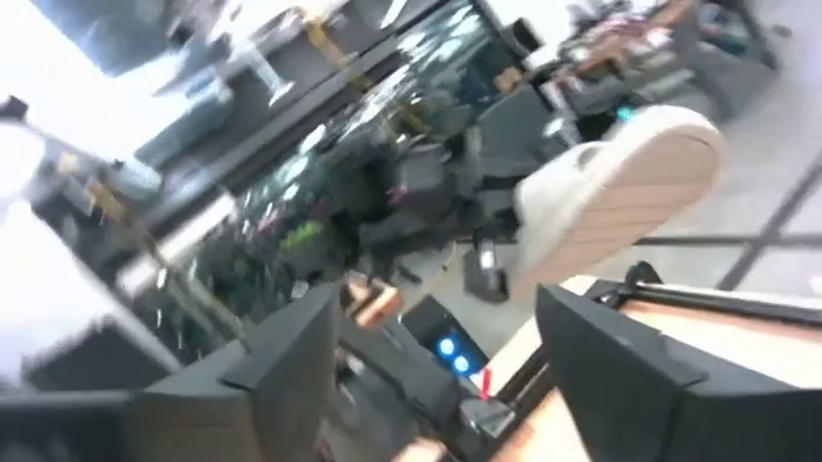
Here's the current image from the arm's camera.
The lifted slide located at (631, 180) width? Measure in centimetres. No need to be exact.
Just about 9 centimetres.
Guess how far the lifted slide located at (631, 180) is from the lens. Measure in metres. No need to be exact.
About 0.28 metres.
